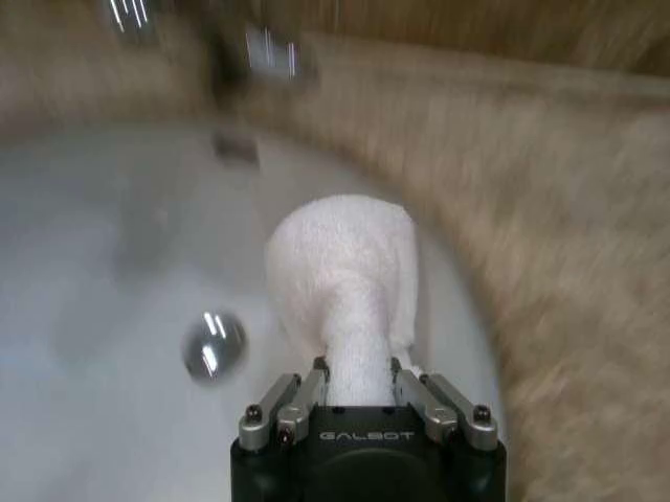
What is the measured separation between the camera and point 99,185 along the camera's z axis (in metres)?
0.32

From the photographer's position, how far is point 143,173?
326 millimetres

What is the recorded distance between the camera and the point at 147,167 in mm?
326

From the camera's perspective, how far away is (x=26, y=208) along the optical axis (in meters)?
0.30

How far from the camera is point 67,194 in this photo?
312mm

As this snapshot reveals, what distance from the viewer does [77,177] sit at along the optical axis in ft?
1.04
